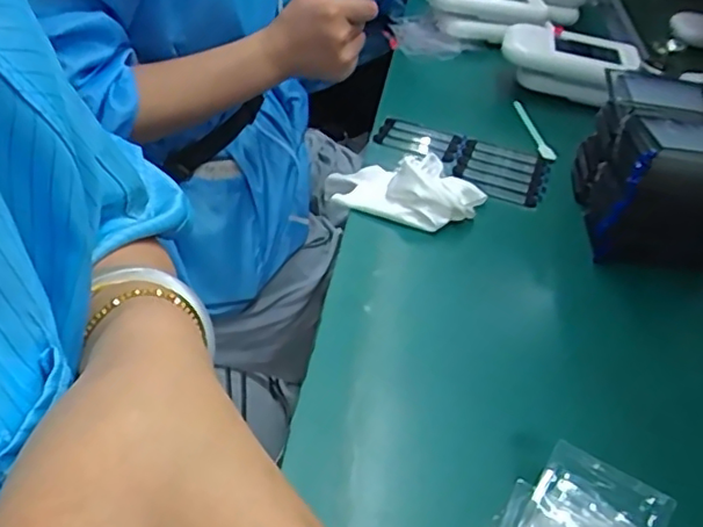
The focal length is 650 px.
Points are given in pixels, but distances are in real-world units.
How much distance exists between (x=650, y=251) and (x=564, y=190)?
10.1 centimetres

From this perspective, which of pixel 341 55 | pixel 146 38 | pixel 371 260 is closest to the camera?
pixel 371 260

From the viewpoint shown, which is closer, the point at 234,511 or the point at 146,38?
the point at 234,511

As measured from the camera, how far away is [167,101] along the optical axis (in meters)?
0.673

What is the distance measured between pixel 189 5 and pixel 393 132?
0.225 m

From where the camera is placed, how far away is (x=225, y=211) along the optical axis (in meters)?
0.734

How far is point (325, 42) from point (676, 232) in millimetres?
337

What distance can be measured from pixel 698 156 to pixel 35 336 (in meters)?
0.448

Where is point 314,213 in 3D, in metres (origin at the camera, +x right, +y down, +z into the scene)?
(-0.046, -0.064, 0.826)

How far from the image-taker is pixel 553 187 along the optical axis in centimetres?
60.4

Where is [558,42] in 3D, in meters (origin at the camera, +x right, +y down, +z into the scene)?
(0.240, -0.256, 0.754)

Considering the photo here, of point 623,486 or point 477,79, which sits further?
point 477,79

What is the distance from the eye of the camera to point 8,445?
0.477 ft

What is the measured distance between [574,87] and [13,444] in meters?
0.700

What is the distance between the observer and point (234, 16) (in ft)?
2.125

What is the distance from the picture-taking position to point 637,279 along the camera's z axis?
499 millimetres

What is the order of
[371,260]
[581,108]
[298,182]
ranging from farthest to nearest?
[298,182] → [581,108] → [371,260]

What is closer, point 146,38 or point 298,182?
point 146,38

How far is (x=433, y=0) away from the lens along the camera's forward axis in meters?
0.848

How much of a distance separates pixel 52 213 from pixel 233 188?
0.544 metres

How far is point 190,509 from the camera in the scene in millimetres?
120

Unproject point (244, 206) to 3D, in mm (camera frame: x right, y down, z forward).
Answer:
(-122, -65, 741)

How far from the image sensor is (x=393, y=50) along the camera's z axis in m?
0.817
